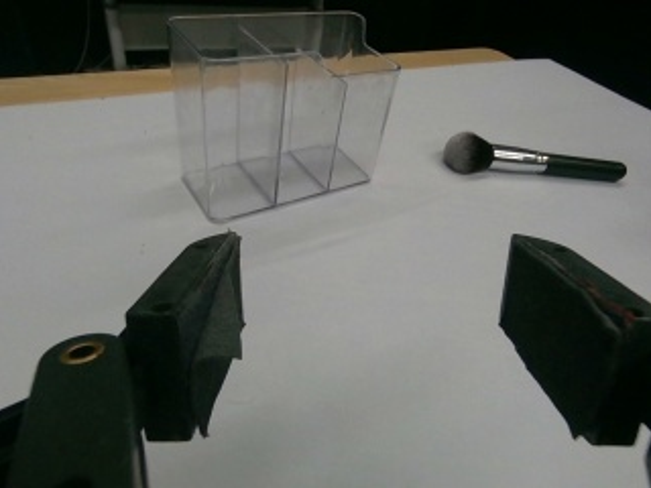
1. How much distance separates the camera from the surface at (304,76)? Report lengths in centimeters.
23.6 centimeters
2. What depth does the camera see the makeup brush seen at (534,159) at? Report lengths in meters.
0.362 meters
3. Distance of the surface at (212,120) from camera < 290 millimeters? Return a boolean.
true
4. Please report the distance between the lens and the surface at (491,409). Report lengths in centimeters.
20.5 centimeters
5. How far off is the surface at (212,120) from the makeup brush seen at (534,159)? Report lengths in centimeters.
26.7 centimeters
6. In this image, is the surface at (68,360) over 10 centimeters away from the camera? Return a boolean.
false
